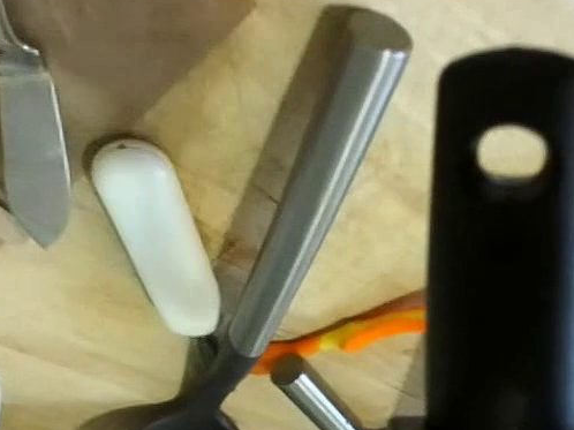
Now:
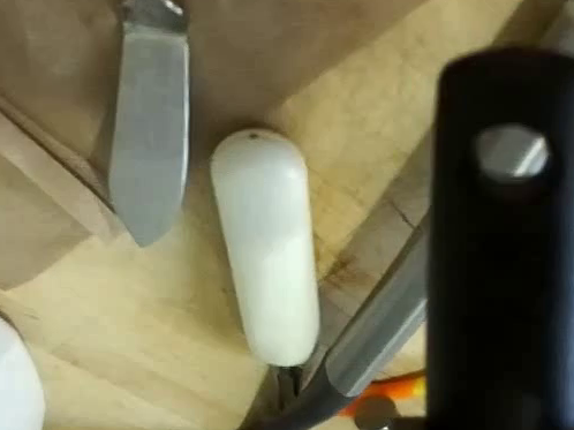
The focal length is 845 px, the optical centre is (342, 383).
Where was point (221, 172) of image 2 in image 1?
[102, 177]
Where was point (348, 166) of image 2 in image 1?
[212, 161]
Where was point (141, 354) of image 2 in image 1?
[76, 337]
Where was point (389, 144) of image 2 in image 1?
[242, 140]
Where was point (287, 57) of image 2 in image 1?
[137, 78]
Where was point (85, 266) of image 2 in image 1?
[10, 266]
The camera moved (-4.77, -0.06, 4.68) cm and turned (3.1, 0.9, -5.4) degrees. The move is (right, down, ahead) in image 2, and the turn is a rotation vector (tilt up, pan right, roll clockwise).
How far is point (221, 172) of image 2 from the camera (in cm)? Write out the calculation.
Match in image 1: (102, 177)
Lens distortion: small
Without the rotation = (102, 177) rotated by (-3.1, -0.9, 5.4) degrees = (109, 202)
Shift in x = 109 - 221 = -112 px
Pixels from centre = 109 - 342 = -233 px
Depth = (focal length * move right - pixels from centre * move ahead) / shift = (845 * (-4.77) - (-233) * 4.68) / (-112) = (-4030.65 - (-1090.44)) / (-112) = -2940.21 / (-112) = 26.3 cm
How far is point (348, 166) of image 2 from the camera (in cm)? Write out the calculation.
Match in image 1: (212, 161)
Lens distortion: small
Without the rotation = (212, 161) rotated by (-3.1, -0.9, 5.4) degrees = (219, 197)
Shift in x = 219 - 348 = -129 px
Pixels from centre = 219 - 342 = -123 px
Depth = (focal length * move right - pixels from centre * move ahead) / shift = (845 * (-4.77) - (-123) * 4.68) / (-129) = (-4030.65 - (-575.64)) / (-129) = -3455.01 / (-129) = 26.8 cm
